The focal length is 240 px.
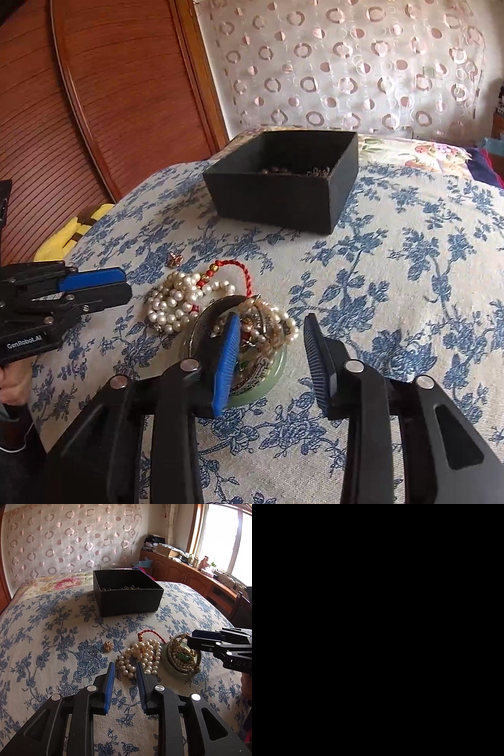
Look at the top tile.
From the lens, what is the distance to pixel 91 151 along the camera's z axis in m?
0.710

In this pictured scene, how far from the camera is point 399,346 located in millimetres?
115

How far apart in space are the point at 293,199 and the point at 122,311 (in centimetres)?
18.5

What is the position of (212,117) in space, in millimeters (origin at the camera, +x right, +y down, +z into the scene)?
(-256, -822, 1282)

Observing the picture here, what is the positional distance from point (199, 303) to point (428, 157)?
1.183 metres

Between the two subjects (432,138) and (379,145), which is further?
(432,138)

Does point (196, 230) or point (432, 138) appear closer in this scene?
point (196, 230)

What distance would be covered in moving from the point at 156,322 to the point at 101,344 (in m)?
0.069

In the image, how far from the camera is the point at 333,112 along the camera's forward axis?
1.680 metres

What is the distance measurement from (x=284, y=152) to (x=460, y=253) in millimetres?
235

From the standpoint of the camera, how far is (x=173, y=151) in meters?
1.099

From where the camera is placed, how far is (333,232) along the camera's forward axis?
0.201 m

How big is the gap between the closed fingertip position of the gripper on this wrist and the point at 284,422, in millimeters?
56

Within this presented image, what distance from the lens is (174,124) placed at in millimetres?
1066

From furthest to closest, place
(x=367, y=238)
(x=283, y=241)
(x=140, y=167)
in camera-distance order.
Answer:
(x=140, y=167)
(x=283, y=241)
(x=367, y=238)

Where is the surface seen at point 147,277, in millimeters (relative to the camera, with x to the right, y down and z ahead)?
(-106, 24, 223)

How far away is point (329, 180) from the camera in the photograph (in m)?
0.164

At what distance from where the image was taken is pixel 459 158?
0.767 metres

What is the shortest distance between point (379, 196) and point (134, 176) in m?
1.002

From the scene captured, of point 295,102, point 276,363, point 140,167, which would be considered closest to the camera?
point 276,363

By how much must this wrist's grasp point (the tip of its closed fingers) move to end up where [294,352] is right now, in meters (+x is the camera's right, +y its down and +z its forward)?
(0.014, 0.019, 0.008)

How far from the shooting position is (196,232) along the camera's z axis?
25.5 cm

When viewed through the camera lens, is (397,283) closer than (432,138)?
Yes

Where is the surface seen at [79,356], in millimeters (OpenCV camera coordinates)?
(-168, 96, 168)

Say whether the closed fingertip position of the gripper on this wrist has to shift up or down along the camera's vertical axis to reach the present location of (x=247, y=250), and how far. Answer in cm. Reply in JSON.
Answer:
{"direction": "up", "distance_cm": 4.3}

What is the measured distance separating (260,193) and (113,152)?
0.914m

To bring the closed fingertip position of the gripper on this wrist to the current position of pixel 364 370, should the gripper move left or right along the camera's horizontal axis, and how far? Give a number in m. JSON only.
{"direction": "right", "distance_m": 0.025}
